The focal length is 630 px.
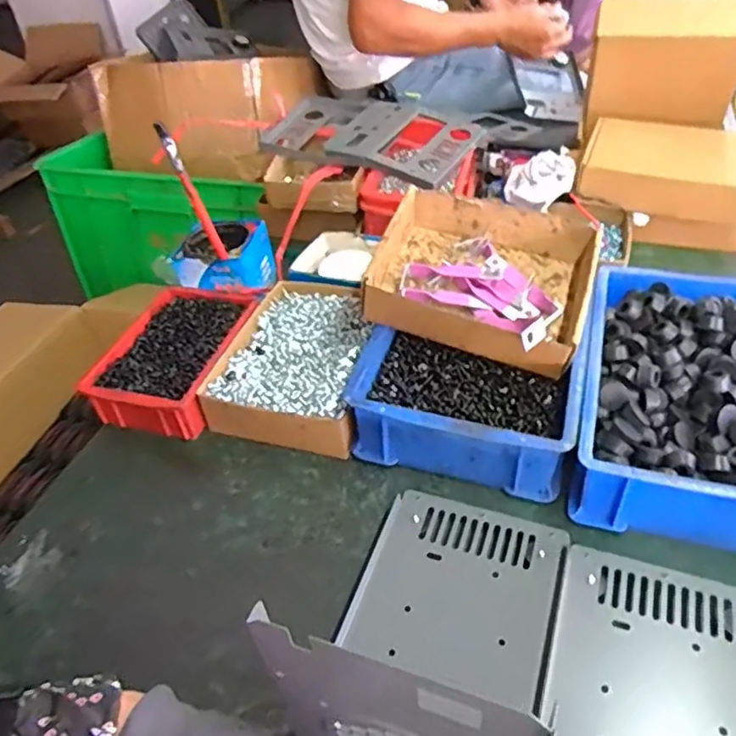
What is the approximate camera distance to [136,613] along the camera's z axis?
21.09 inches

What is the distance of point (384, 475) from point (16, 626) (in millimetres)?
345

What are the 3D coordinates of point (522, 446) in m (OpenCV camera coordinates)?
(0.131, 0.066, 0.536)

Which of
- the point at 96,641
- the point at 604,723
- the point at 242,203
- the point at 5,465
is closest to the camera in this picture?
the point at 604,723

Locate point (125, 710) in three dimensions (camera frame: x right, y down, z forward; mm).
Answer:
(-148, 209, 386)

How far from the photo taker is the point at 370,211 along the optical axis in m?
0.898

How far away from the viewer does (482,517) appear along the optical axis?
560 millimetres

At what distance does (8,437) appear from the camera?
3.292 feet

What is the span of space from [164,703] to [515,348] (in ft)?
1.346

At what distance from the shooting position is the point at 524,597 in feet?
1.646

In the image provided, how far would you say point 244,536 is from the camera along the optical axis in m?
0.583

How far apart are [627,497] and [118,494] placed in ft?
1.573

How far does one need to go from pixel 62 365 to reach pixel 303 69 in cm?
74.3

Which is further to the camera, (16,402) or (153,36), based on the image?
(153,36)

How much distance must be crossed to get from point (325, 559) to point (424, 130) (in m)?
0.670

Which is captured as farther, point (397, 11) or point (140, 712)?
point (397, 11)

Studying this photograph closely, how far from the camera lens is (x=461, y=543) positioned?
1.773 feet

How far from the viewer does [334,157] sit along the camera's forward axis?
2.953 ft

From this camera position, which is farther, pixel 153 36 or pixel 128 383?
pixel 153 36

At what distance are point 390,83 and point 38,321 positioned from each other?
781mm

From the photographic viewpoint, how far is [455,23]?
1.076 meters

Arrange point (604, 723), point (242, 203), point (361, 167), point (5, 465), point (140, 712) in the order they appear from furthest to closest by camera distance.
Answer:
point (242, 203), point (5, 465), point (361, 167), point (604, 723), point (140, 712)

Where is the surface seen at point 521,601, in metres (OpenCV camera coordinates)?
(0.121, 0.184, 0.499)
